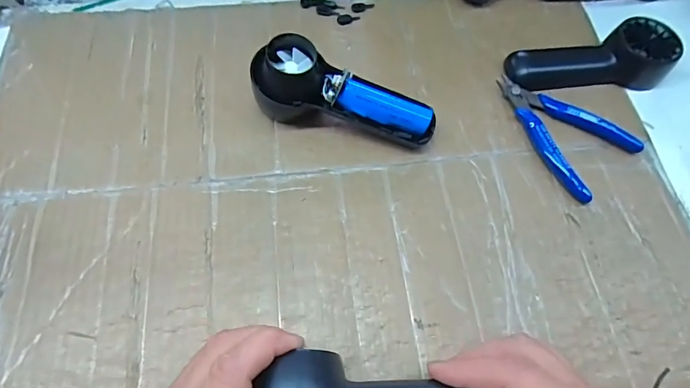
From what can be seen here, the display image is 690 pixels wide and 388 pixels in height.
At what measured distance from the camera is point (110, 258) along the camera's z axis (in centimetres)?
30.3

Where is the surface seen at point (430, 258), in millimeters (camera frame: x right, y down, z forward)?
(62, 47, 310)

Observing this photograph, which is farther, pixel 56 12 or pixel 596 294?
pixel 56 12

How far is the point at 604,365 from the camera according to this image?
28.0cm

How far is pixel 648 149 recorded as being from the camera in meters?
0.356

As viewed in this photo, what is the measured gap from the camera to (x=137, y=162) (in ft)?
1.113

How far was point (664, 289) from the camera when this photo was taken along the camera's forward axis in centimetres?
30.4

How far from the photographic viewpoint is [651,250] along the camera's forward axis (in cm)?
31.8

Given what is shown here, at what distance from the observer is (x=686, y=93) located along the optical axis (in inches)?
15.39

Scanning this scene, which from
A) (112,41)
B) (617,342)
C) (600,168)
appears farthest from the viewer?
(112,41)

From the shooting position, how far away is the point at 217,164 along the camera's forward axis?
13.41 inches

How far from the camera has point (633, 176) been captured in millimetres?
346

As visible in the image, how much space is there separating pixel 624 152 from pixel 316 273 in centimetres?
27.5

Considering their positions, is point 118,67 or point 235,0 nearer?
point 118,67

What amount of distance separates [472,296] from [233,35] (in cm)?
30.9

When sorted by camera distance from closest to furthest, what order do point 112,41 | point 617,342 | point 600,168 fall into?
point 617,342 < point 600,168 < point 112,41

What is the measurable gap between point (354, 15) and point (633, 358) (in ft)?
1.186

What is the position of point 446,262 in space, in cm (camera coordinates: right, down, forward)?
(7.4, 5.0, 30.9)

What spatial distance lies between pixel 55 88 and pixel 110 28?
0.257ft

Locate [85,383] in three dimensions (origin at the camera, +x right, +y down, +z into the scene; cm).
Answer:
(-16.3, 11.9, 26.6)

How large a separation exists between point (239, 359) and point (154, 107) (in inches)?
9.62

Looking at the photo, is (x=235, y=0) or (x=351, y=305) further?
(x=235, y=0)

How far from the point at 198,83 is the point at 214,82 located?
14 mm
